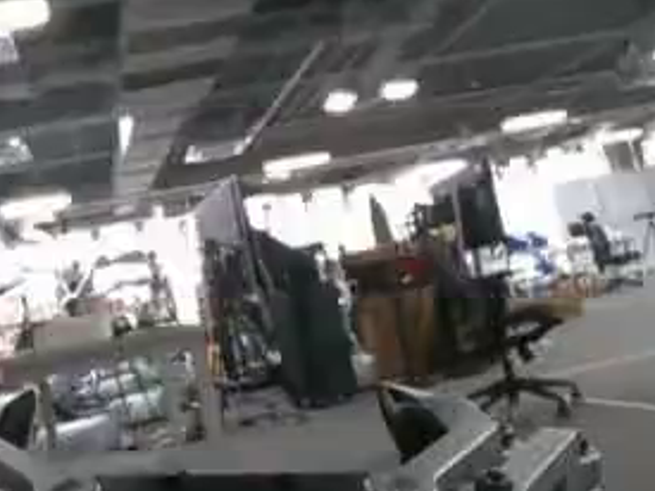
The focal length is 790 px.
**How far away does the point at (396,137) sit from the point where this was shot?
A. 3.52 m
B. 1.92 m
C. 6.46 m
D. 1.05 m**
A

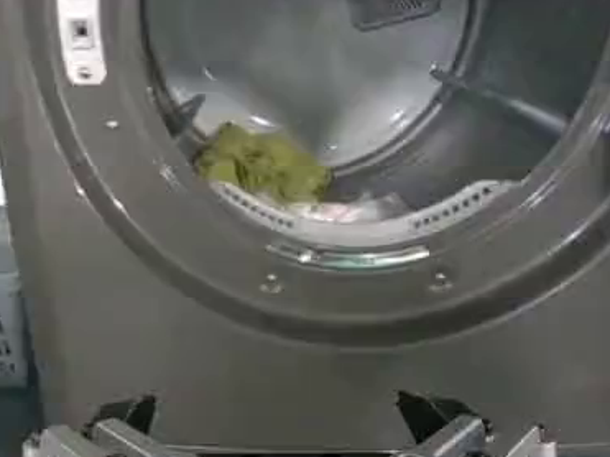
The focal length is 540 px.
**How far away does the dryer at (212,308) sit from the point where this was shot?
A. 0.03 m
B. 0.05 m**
B

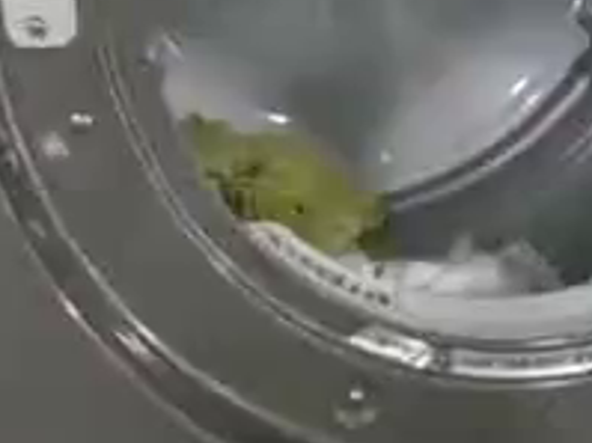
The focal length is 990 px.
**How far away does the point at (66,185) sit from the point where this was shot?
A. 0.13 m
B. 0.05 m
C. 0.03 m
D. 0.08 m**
B

